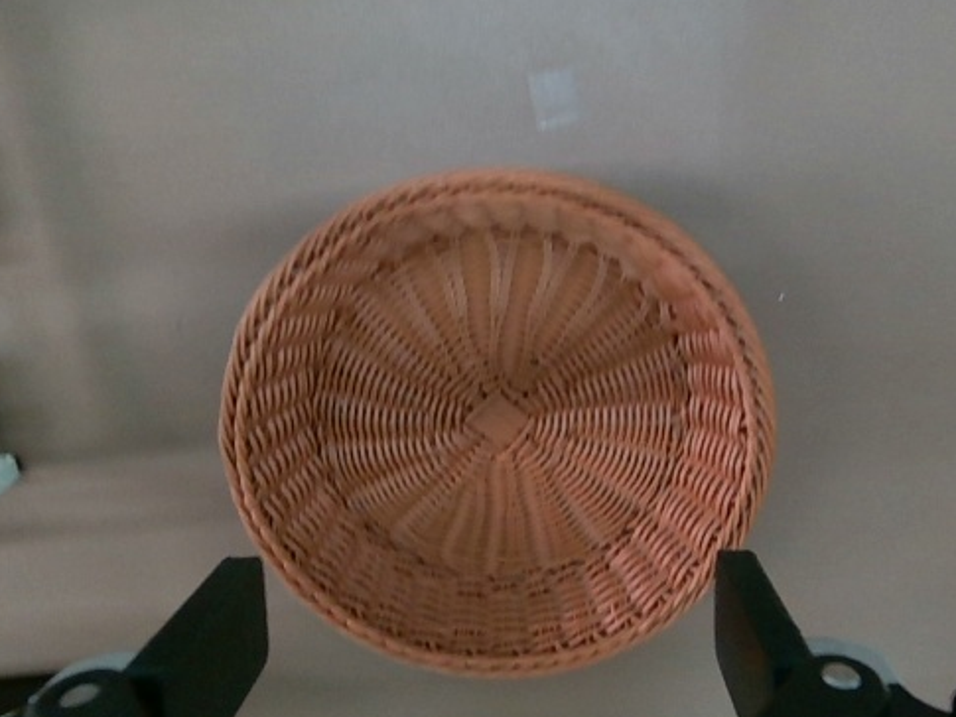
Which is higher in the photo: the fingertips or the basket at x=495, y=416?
the basket at x=495, y=416
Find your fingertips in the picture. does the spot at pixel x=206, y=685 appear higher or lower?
lower
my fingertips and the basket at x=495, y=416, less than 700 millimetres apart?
yes
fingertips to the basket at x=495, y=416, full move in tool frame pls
left: 14 millimetres, then down: 72 millimetres, then forward: 280 millimetres
